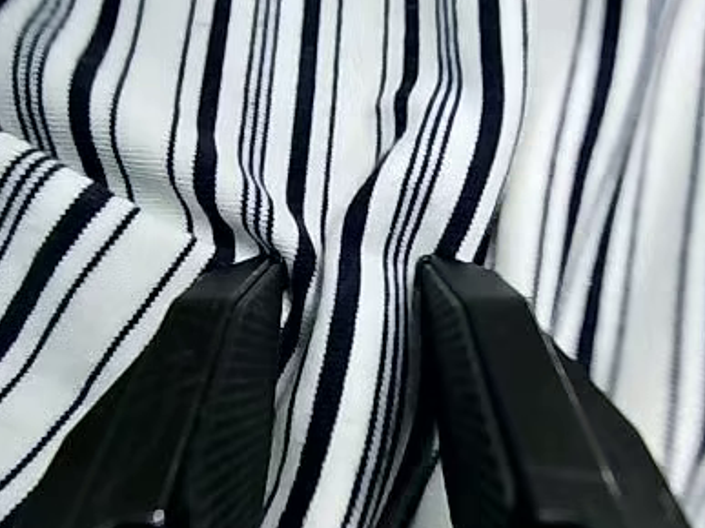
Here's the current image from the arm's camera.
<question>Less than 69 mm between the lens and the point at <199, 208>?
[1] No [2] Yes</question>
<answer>[1] No</answer>
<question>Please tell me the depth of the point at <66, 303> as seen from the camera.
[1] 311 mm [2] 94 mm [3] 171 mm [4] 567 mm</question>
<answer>[2] 94 mm</answer>
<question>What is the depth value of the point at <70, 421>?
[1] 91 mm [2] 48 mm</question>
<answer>[1] 91 mm</answer>
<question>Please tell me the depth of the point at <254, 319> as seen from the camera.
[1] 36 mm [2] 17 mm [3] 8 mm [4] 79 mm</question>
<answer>[4] 79 mm</answer>
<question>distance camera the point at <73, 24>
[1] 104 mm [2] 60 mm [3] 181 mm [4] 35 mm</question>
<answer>[1] 104 mm</answer>
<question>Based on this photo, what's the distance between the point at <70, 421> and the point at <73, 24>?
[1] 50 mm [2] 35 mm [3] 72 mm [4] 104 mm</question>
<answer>[3] 72 mm</answer>
